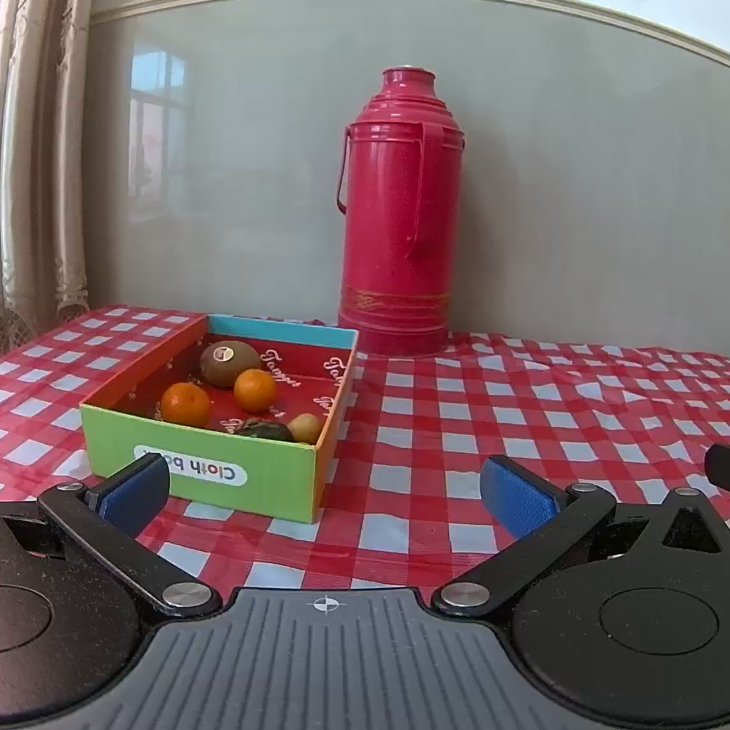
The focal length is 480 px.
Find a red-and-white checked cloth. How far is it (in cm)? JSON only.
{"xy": [628, 422], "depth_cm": 42.4}
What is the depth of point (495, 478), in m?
0.13
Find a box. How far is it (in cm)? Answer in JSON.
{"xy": [279, 479], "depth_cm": 27.8}
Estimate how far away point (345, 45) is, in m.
0.63
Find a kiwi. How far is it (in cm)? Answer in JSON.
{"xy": [226, 359], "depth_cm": 45.1}
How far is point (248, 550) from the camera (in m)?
0.26
